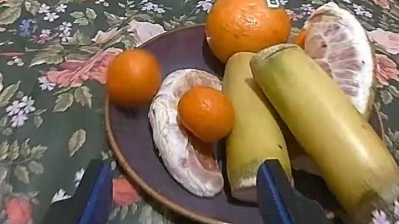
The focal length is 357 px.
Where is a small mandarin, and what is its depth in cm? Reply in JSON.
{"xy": [206, 114], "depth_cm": 19.2}
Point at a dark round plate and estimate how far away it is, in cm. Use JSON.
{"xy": [136, 163], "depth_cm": 19.8}
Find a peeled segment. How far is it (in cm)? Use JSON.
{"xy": [180, 146], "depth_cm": 19.8}
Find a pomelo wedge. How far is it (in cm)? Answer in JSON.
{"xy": [342, 53], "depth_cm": 21.3}
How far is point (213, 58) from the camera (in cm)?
28.1
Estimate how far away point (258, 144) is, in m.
0.187
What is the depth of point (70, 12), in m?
0.362
